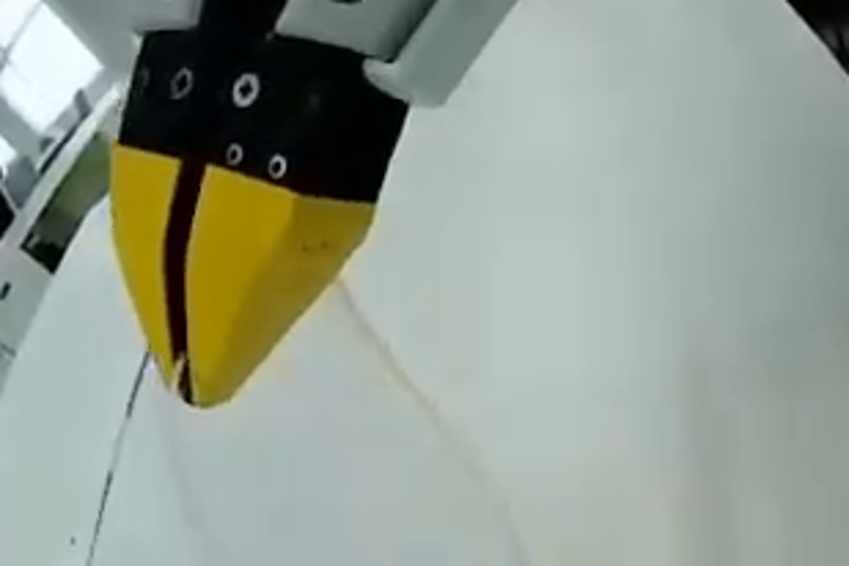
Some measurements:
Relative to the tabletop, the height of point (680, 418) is 0.0cm.
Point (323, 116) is 17.7cm above the tabletop.
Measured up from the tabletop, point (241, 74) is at 18.7cm.
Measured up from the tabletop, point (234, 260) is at 17.0cm.
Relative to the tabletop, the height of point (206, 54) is 19.3cm.
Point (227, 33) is 19.3cm above the tabletop.
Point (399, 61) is 17.8cm above the tabletop.
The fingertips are 9.1cm off the tabletop.
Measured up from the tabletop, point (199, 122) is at 18.6cm.
